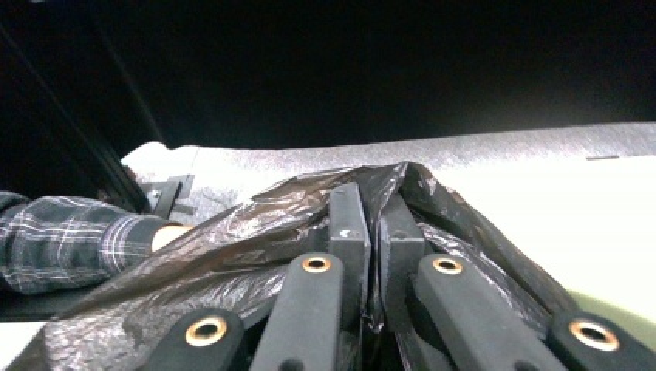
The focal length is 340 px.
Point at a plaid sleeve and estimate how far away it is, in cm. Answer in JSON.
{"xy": [73, 240], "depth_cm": 34.4}
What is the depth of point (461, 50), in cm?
102.6
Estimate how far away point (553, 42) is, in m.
1.008
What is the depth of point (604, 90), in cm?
112.6
